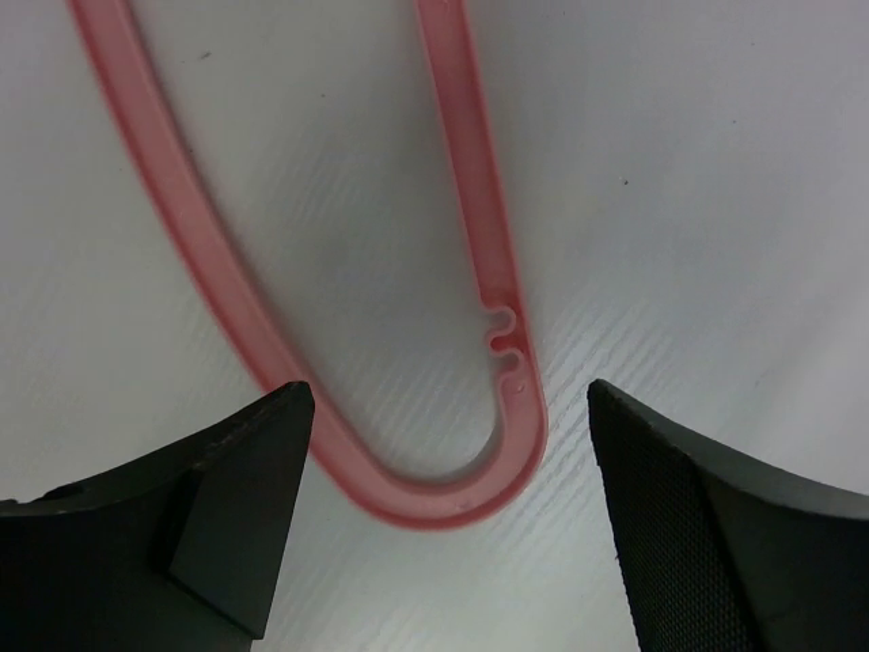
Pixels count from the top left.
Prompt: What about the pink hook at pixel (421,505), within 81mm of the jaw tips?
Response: yes

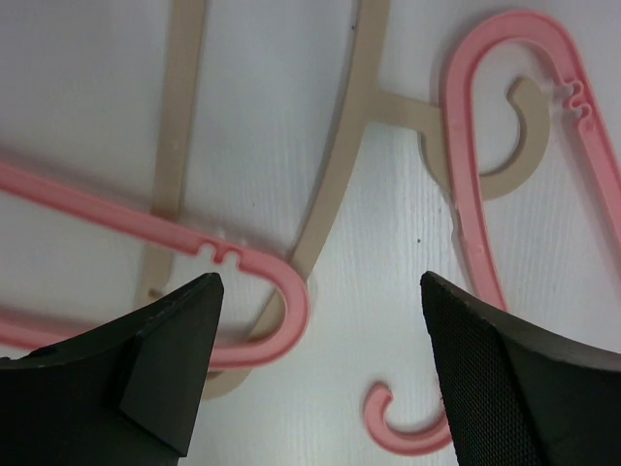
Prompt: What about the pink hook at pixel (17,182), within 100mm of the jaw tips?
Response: no

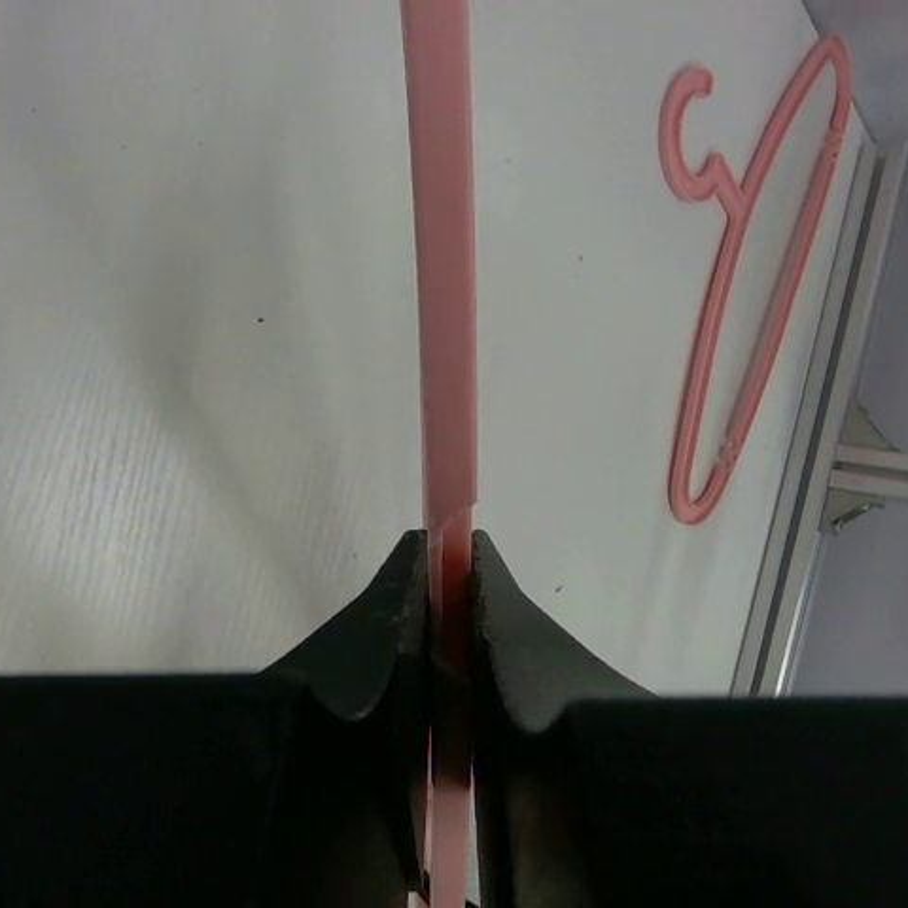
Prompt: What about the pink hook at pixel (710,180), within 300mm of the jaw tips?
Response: no

